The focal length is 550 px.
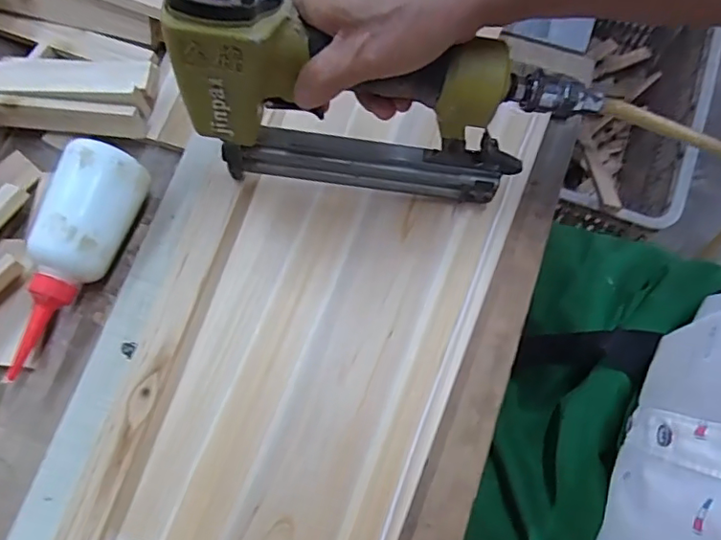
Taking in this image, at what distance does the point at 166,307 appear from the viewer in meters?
0.397

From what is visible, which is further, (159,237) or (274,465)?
(159,237)

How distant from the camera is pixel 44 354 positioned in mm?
404

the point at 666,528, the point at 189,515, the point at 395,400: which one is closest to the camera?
the point at 666,528

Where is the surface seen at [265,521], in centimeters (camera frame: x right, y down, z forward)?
(-6.3, 16.6, 35.7)

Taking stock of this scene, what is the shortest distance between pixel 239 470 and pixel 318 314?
123mm

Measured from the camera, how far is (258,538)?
0.352 m

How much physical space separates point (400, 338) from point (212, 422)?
14.9 centimetres

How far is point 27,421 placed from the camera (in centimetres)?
38.3

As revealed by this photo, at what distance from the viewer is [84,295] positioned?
42.1 cm

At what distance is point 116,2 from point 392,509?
0.455m

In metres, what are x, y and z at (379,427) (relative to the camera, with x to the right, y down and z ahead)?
(0.013, 0.112, 0.389)

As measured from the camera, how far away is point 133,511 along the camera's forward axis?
353mm

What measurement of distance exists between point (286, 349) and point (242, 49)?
206mm

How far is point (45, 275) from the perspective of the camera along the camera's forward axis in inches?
15.14

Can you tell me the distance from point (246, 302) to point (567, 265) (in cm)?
28.2

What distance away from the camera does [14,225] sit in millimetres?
434

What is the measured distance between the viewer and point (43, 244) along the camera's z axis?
0.378 metres

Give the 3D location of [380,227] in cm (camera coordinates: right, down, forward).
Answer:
(1.5, -3.3, 43.9)

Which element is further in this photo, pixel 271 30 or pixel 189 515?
pixel 189 515

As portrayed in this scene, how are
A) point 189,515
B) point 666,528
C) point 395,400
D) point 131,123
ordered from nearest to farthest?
point 666,528 < point 189,515 < point 395,400 < point 131,123

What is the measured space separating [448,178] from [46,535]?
1.193ft

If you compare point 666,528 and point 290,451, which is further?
point 290,451
